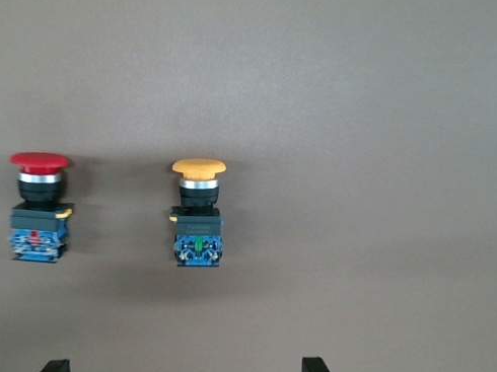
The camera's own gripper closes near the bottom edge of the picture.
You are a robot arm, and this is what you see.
the yellow button near (198, 216) fingertip range (inches) ... 5.6
